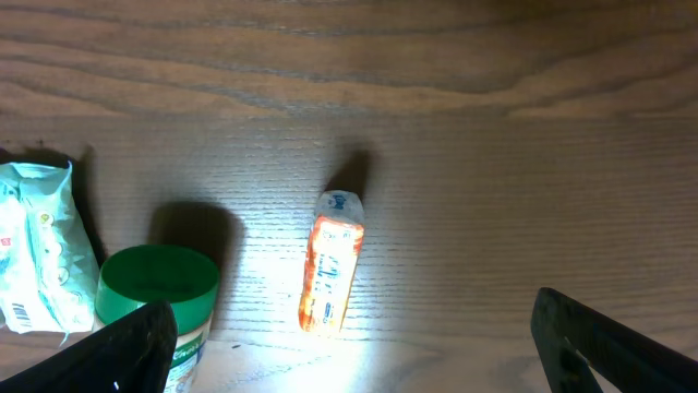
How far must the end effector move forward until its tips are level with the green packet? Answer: 4.2 inches
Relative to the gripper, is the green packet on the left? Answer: yes
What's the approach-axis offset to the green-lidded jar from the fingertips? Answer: 3.8 inches
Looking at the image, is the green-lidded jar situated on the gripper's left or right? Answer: left
